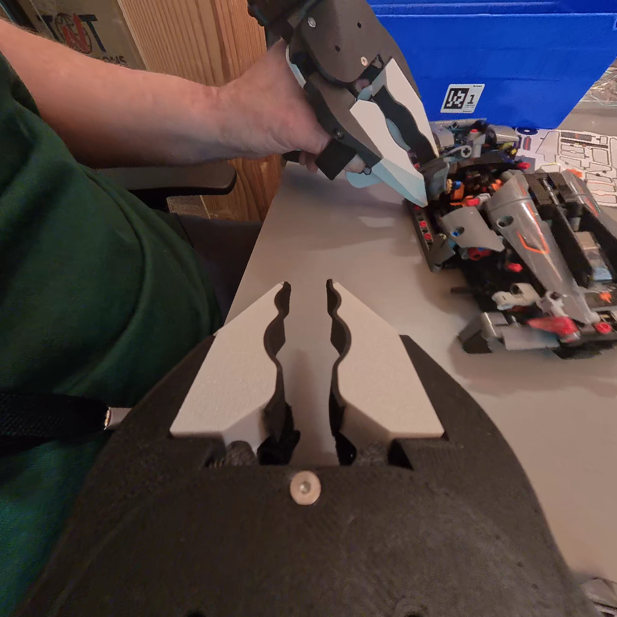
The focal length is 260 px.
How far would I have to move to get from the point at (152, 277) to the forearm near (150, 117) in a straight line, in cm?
approx. 16.3 cm
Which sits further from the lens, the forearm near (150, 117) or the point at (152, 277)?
the forearm near (150, 117)
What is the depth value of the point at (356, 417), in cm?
approx. 6.9 cm
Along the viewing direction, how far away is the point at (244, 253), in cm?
approx. 33.4 cm
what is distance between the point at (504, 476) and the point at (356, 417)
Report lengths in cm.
approx. 3.3 cm
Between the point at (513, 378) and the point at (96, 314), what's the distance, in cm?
approx. 25.8 cm
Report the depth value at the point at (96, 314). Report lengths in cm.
approx. 14.4 cm
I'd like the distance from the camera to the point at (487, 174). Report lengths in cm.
approx. 21.2 cm
